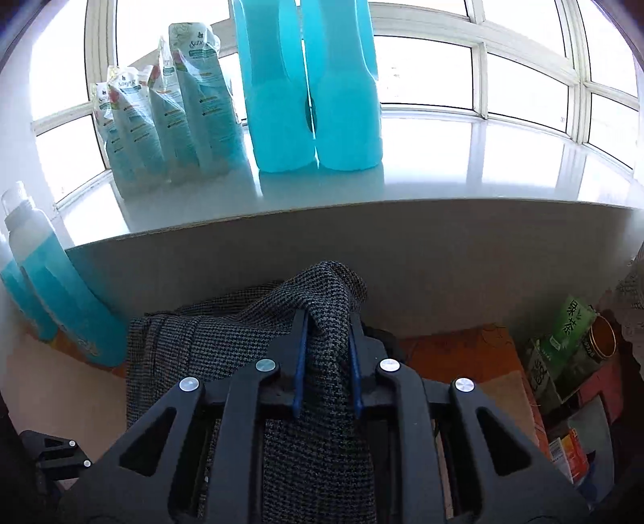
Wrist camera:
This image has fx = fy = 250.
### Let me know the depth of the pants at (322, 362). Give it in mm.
I'd say 95 mm.

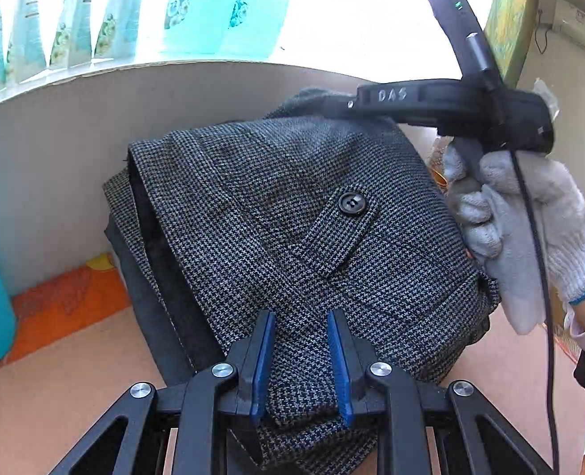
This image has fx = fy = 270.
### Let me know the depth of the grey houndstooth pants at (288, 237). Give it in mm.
I'd say 148 mm.

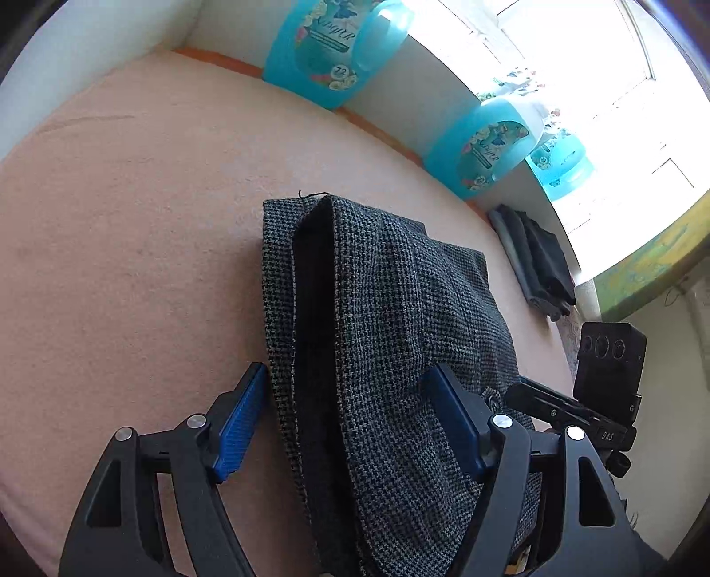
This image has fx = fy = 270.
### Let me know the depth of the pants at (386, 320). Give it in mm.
I'd say 122 mm.

